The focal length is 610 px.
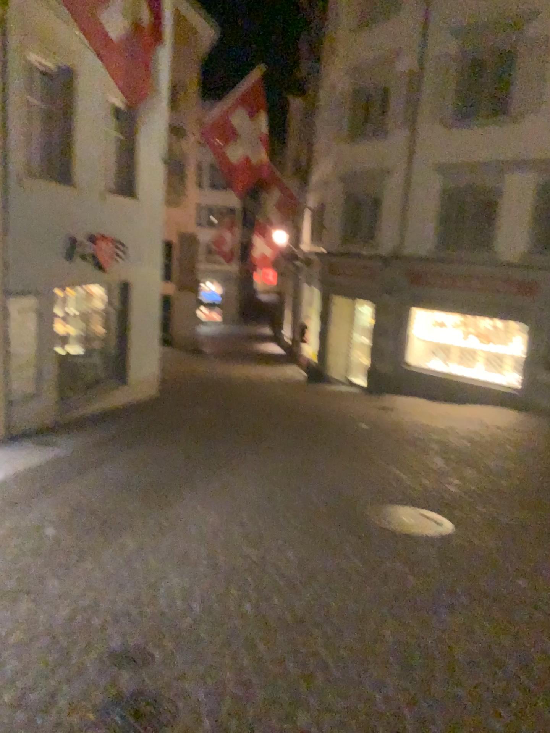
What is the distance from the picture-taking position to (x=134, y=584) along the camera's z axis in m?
3.66

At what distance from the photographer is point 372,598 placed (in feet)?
12.0

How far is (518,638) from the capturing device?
3.28m

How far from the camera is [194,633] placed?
123 inches

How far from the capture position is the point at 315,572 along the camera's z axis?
3992mm

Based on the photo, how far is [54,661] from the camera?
278 centimetres

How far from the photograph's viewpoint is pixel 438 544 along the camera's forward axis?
15.2 ft

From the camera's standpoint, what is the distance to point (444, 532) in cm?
486

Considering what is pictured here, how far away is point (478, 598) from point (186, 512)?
2297mm

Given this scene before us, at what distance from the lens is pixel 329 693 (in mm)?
2664

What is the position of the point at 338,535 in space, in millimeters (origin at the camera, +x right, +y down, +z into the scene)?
(486, 1343, 4656)

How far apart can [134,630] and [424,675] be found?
1432mm

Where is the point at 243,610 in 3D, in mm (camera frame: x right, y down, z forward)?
(-169, 1397, 3410)

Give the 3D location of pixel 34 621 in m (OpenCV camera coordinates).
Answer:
(-1.22, 1.34, 3.13)
